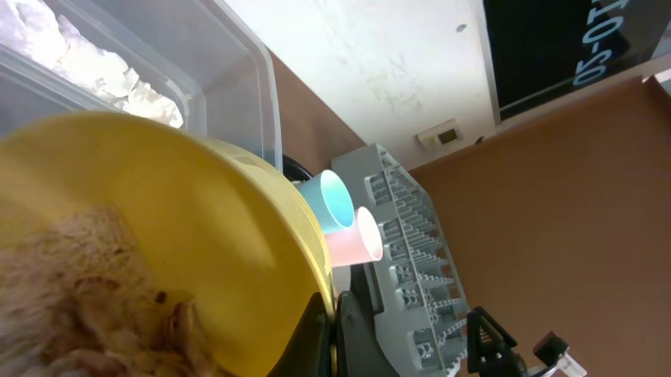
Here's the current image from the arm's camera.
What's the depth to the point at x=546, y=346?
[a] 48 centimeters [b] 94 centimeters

[a] 48 centimeters

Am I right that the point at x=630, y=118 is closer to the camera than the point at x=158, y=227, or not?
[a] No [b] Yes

[a] No

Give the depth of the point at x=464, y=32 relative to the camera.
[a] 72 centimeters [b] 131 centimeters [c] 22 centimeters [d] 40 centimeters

[a] 72 centimeters

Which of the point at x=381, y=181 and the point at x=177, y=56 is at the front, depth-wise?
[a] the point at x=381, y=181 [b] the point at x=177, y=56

[b] the point at x=177, y=56

